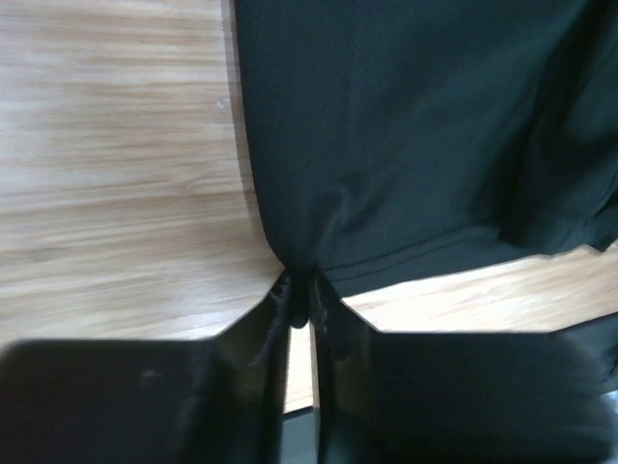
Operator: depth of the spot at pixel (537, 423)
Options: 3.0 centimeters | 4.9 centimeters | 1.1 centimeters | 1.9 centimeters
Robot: 3.0 centimeters
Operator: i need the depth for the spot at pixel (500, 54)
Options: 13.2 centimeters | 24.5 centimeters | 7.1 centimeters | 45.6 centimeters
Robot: 13.2 centimeters
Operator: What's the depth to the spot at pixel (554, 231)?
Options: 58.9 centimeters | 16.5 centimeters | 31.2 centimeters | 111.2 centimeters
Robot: 16.5 centimeters
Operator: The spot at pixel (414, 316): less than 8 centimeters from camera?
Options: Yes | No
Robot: No
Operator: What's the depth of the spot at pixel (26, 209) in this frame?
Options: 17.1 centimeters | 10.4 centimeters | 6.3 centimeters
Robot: 10.4 centimeters
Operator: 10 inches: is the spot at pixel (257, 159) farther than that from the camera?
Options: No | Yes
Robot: No
